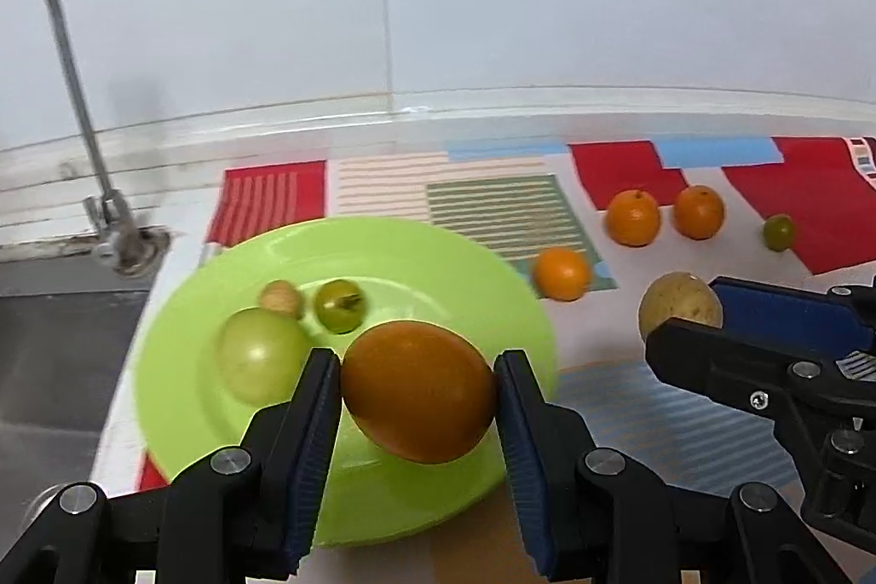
> For the green plate and the tiny green fruit at pixel x=339, y=303, which is farther from the camera?
The green plate
> Determine whether the tiny green fruit at pixel x=339, y=303 is wider than 50 mm. Yes or no?
No
> What would you say the width of the brownish fruit at pixel x=420, y=391 is? A rough figure will do.
37 mm
> Straight-line distance, the tiny green fruit at pixel x=339, y=303 to the green plate at pixel x=415, y=272? A rough figure will do.
62 mm
